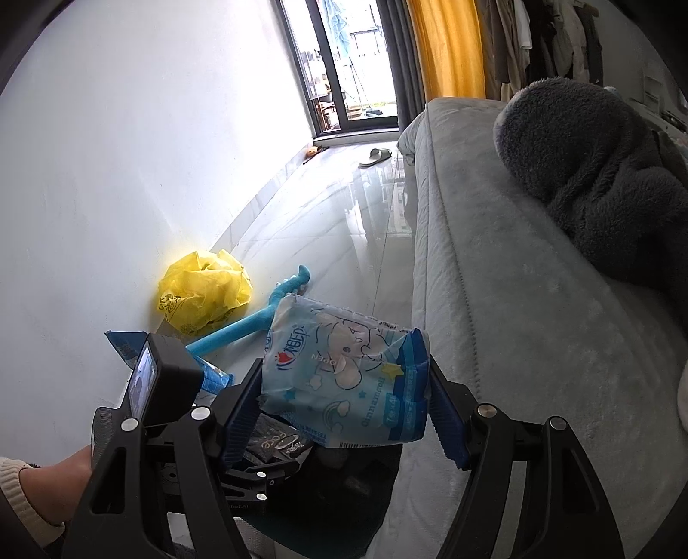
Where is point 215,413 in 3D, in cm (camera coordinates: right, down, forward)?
(-4.2, 4.1, 7.4)

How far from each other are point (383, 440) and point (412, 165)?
1366 millimetres

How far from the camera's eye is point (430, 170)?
40.0cm

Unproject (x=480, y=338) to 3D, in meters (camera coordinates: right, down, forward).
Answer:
(0.094, 0.033, 0.162)

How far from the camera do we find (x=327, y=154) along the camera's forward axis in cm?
174.1

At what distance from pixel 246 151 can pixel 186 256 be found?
28.19 inches

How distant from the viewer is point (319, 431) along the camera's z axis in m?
0.082

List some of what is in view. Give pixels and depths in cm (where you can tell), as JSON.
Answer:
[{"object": "yellow plastic bag", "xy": [203, 292], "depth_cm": 75.7}, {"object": "slipper", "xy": [375, 157], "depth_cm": 145.8}, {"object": "light blue cartoon tissue pack", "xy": [344, 379], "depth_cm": 9.0}, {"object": "dark fleece blanket", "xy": [602, 164]}]

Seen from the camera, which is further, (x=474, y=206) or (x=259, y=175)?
(x=259, y=175)

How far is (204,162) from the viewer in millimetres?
915

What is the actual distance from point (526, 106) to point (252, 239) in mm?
1161

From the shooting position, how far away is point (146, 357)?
138 millimetres

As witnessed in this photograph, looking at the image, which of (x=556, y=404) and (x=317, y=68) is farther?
(x=317, y=68)

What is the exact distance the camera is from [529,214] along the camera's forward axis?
0.739 feet

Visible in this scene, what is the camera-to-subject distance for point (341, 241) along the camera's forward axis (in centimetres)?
98.9

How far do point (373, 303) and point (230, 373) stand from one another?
0.466 m

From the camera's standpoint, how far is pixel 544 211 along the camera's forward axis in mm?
224

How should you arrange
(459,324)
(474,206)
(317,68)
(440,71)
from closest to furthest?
(459,324) → (474,206) → (440,71) → (317,68)
